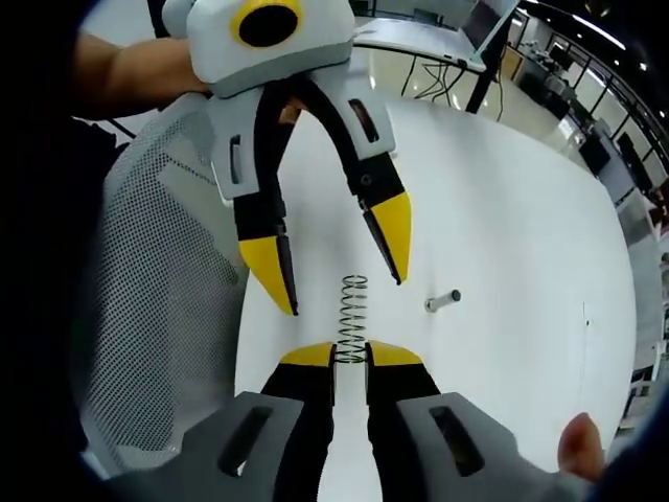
[request] Need depth of pixel (236, 80) from the camera.
[reply] 72 millimetres
[request] Measure the straight-line distance from pixel (236, 80) to pixel (409, 249).
[reply] 122 millimetres
[request] I want to know how far pixel (471, 344) is from the camera.
[reply] 206 millimetres
[request] checking depth order, pixel (409, 249) or pixel (470, 214) nearer the camera?
[reply] pixel (409, 249)
[request] How far off is pixel (417, 273) from whoever took this picture?
[reply] 240 millimetres
[request] i need the depth for pixel (461, 227)
[reply] 266 millimetres
